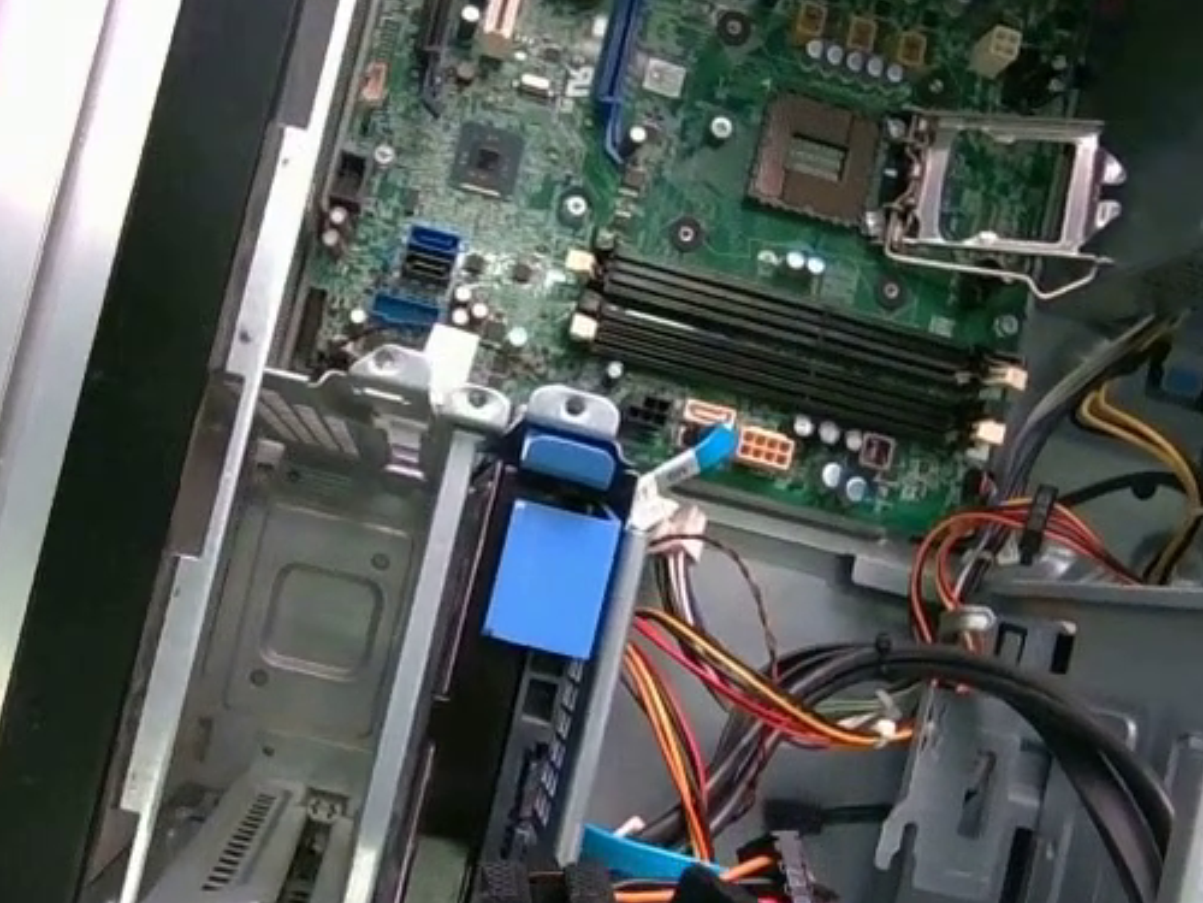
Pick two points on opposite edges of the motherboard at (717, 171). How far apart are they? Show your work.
Actual span ≈ 23.0 cm
Opposite edges: (354, 84), (1007, 242)
Span in pixels = √((1007 - 354)² + (242 - 84)²) = 672 px
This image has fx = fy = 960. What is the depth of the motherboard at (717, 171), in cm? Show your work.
Depth = focal length · actual span / span in pixels = 960 · 23.0 / 672 = 32.9 cm
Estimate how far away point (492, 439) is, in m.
0.18
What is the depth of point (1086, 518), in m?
0.35
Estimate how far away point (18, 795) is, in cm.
15.5
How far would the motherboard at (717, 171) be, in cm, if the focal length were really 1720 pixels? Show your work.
Depth = focal length · actual span / span in pixels = 1720 · 23.0 / 672 = 58.9 cm
